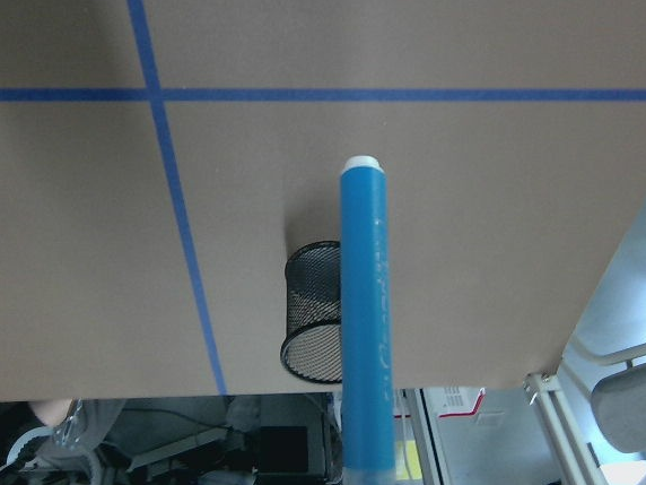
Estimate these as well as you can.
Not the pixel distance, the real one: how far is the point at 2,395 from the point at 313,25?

57.2 centimetres.

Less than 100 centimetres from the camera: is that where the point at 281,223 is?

Yes.

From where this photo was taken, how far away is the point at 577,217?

46.7 centimetres.

